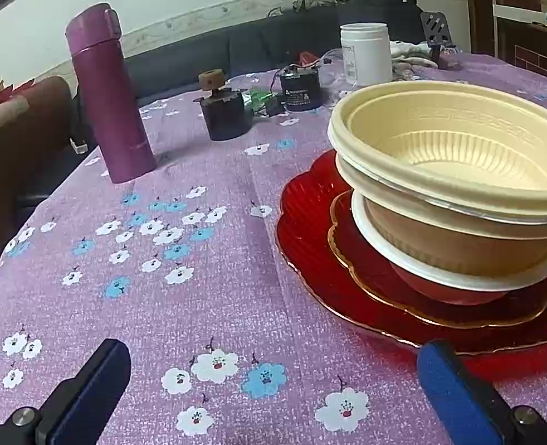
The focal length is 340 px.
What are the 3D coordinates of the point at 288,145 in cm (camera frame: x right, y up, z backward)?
(1.7, 8.8, -38.5)

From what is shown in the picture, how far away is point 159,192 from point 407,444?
33.1cm

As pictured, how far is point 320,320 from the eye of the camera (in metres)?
0.189

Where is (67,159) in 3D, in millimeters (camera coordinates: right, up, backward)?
(-960, 304, -1372)

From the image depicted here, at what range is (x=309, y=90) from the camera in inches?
18.61

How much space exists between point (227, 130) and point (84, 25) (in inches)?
9.22

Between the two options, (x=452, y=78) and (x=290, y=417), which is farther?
(x=452, y=78)

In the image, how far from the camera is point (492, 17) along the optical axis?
1.228 meters

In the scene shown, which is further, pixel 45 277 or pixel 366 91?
pixel 45 277

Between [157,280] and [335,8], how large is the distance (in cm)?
163.4

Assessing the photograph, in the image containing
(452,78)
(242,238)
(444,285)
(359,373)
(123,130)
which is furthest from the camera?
(452,78)

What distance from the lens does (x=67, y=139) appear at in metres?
1.569

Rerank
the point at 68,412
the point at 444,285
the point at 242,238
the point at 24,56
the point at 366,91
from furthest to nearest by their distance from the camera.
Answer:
the point at 24,56
the point at 242,238
the point at 366,91
the point at 444,285
the point at 68,412

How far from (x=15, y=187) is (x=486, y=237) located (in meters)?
1.591

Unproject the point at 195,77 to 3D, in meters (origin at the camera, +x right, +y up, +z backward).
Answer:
(-0.361, 0.677, -1.462)

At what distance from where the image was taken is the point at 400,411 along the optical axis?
5.28 inches

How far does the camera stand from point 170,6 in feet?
4.801

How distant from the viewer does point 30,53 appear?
57.61 inches

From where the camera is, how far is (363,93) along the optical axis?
0.187 meters

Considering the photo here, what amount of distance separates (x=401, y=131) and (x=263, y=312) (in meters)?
0.142

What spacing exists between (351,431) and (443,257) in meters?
0.088

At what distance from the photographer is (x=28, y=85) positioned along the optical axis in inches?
51.63

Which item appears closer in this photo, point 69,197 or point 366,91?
point 366,91
